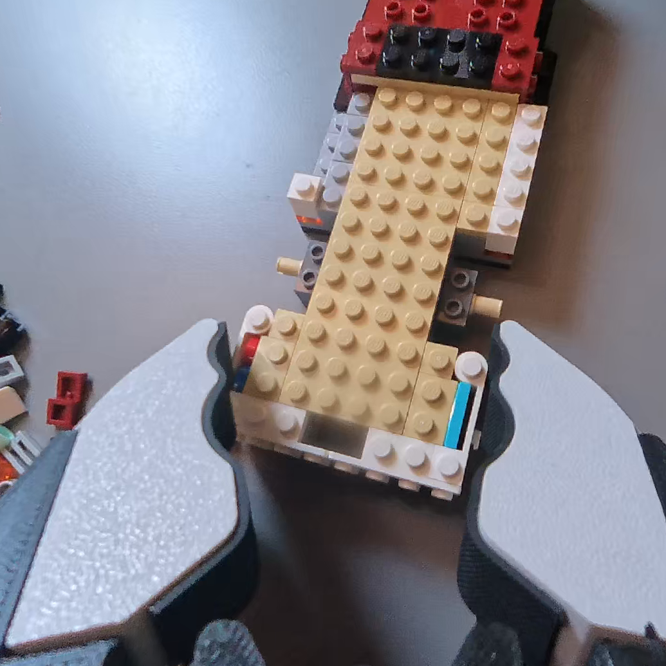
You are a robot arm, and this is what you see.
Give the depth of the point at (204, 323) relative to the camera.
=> About 12.3 centimeters from the camera.
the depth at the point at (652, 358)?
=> Around 13.4 centimeters.
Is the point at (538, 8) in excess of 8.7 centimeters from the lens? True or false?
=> true
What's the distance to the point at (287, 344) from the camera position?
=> Around 13.5 centimeters.
